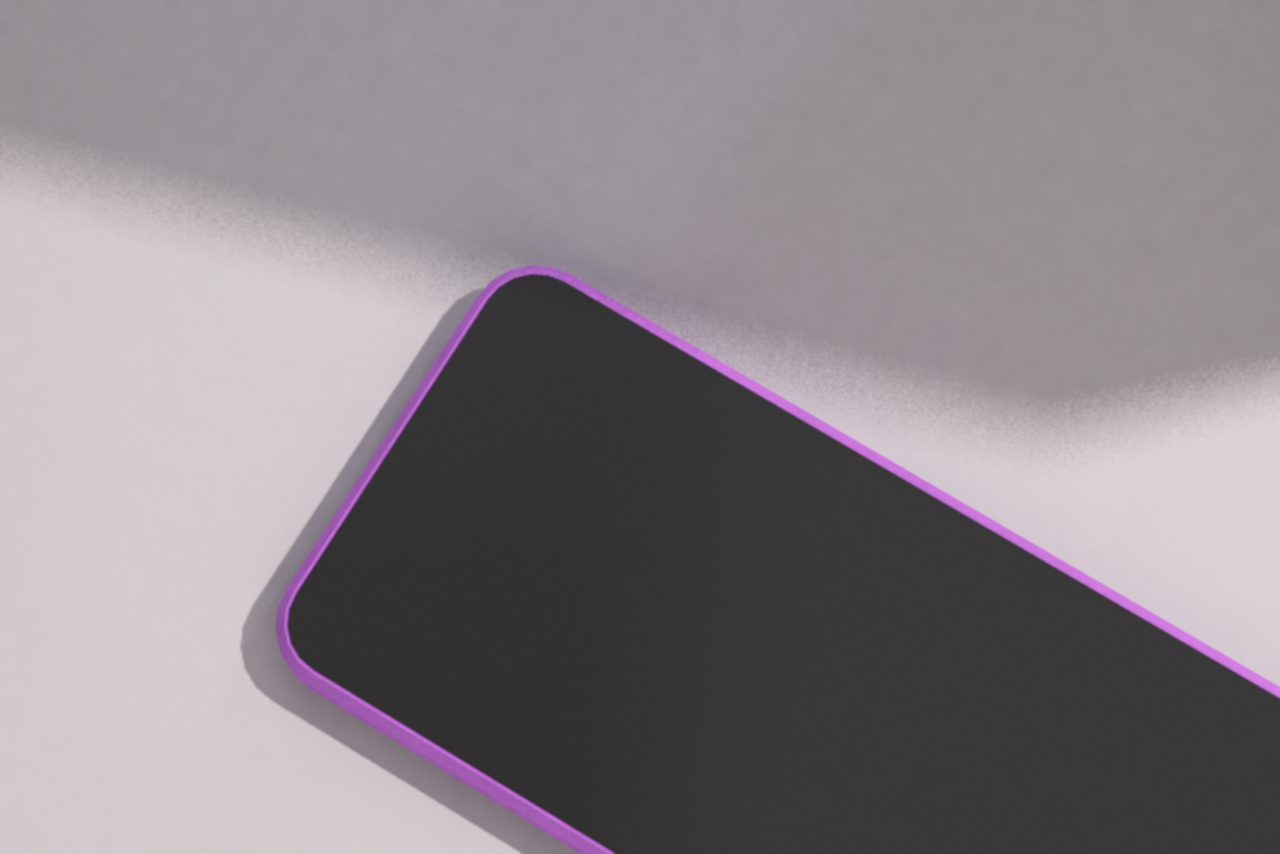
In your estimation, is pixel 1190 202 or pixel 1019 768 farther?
pixel 1190 202

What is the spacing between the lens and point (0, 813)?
1.556 ft

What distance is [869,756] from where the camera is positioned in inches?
18.52

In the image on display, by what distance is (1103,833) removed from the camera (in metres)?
0.468

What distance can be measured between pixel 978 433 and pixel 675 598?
0.186 ft

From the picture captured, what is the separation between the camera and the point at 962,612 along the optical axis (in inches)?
18.77

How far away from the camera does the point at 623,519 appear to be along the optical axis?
480 millimetres

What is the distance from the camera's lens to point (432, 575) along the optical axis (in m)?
0.477

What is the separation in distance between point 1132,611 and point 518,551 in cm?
9.4

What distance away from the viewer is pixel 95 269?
1.633 feet

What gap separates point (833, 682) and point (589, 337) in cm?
6.6

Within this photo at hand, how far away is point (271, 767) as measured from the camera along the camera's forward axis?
47.7 cm

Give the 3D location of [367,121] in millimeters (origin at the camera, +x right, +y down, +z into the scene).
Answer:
(-44, -49, 505)

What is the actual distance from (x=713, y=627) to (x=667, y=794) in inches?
1.04

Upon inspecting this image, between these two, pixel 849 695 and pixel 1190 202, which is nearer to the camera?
pixel 849 695

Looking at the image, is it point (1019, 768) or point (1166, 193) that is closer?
point (1019, 768)

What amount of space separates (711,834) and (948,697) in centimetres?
4.2

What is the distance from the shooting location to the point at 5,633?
482mm

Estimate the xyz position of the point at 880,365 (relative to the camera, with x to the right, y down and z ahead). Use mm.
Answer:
(38, -10, 496)

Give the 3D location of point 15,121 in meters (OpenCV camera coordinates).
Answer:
(-0.101, -0.049, 0.504)
